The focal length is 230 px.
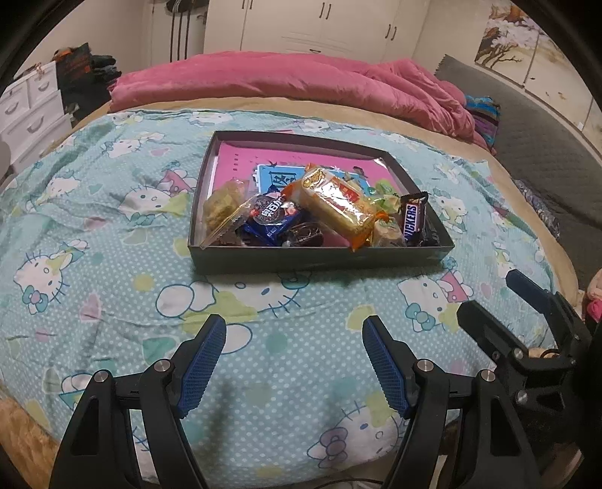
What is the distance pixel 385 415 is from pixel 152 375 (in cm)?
18.3

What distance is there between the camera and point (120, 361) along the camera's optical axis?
13.3cm

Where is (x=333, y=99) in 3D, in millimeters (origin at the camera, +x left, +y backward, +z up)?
(-113, -591, 487)

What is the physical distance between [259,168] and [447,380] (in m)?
0.311

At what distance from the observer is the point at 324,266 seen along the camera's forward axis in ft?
0.727

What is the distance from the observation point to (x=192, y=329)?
0.532 feet

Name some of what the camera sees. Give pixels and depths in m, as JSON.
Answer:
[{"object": "long yellow cake pack", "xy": [339, 207], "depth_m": 0.201}, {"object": "blue cookie pack", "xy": [273, 218], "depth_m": 0.215}, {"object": "dark tray", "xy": [320, 259], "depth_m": 0.211}, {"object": "blue cat blanket", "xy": [113, 263], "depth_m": 0.174}, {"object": "snacks", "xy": [320, 214], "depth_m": 0.211}]

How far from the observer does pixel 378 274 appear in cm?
23.8

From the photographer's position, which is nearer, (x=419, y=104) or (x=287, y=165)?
(x=287, y=165)

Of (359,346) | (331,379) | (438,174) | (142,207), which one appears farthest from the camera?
(438,174)

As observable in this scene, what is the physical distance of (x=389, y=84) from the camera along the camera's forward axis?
771 mm

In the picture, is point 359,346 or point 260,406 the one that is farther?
point 359,346

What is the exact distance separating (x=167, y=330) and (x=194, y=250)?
6.9 centimetres

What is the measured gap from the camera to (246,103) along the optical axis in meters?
0.462

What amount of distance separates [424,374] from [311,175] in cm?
19.6

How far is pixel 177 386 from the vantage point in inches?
2.51

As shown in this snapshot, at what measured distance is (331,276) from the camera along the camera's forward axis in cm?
22.4

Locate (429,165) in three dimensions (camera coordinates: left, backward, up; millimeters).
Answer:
(-308, -444, 213)
